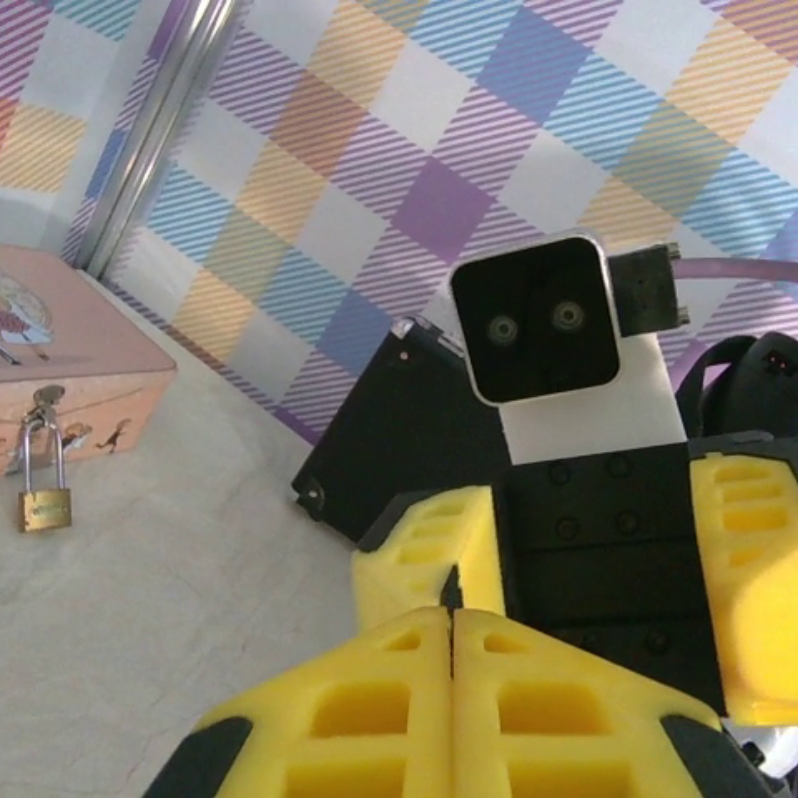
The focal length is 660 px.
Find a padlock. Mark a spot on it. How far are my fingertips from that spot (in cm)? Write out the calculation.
Where the fingertips would meet: at (453, 648), depth ≈ 9.3 cm
Padlock: at (45, 507), depth ≈ 42.5 cm
Ahead = object depth - fingertip depth = 42.5 - 9.3 = 33.2 cm
Right of the fingertips ≈ -26.5 cm
Down from the fingertips ≈ 3.5 cm
Straight-line distance = √(ahead² + right² + down²) = √(33.2² + (-26.5)² + 3.5²) = 42.6 cm
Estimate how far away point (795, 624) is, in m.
0.095
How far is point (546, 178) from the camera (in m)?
0.705
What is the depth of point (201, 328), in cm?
82.5
